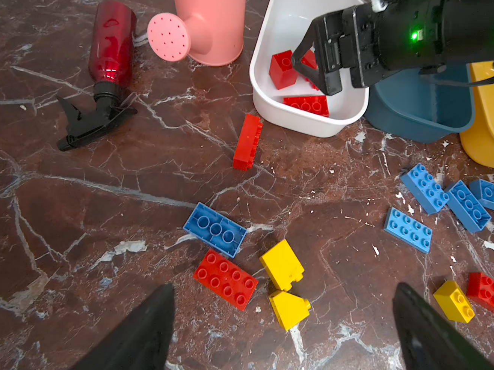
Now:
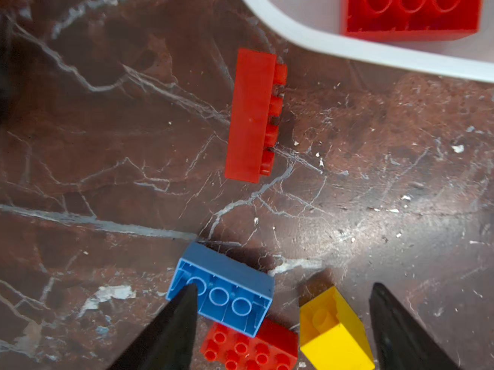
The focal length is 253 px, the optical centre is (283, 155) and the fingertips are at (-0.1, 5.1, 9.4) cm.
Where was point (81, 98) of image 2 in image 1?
[158, 130]
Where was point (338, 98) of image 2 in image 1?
[281, 145]
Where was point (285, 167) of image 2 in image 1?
[256, 172]
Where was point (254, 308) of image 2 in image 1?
[235, 237]
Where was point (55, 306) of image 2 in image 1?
[73, 259]
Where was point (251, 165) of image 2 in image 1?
[246, 154]
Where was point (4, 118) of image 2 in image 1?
[109, 132]
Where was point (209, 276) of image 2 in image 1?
[213, 214]
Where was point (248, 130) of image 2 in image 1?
[246, 140]
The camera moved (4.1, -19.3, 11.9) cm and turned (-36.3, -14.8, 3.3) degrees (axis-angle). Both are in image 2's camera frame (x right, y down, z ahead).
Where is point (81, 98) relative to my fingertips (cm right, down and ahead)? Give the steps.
In image 1: (158, 130)
Lens distortion: small
Corrected for the turn = (158, 130) rotated by (36.3, 14.8, -3.3) degrees = (202, -50)
Disparity in y = -50 - 98 = -148 px
Pixels from centre = -50 - 155 = -205 px
Depth = (focal length × move down - pixels from centre × move ahead) / disparity = (253 × (-19.3) - (-205) × 11.9) / (-148) = (-4882.9 - (-2439.5)) / (-148) = -2443.4 / (-148) = 16.5 cm
Right of the camera ≈ -13.2 cm
Down from the camera ≈ -3.5 cm
Offset = (right, down, depth) - fingertips = (-13.2, -3.5, 16.5) - (-0.1, 5.1, 9.4) = (-13.1, -8.6, 7.1) cm
Would the fingertips close on that exact spot? no
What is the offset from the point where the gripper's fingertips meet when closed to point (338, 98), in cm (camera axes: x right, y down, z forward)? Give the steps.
In image 1: (281, 145)
Lens distortion: small
Corrected for the turn = (281, 145) rotated by (36.3, 14.8, -3.3) degrees = (353, -54)
Disparity in y = -54 - 98 = -152 px
Pixels from centre = -54 - 155 = -209 px
Depth = (focal length × move down - pixels from centre × move ahead) / disparity = (253 × (-19.3) - (-209) × 11.9) / (-152) = (-4882.9 - (-2487.1)) / (-152) = -2395.8 / (-152) = 15.8 cm
Right of the camera ≈ 3.4 cm
Down from the camera ≈ -3.3 cm
Offset = (right, down, depth) - fingertips = (3.4, -3.3, 15.8) - (-0.1, 5.1, 9.4) = (3.5, -8.4, 6.4) cm
Would the fingertips close on that exact spot? no
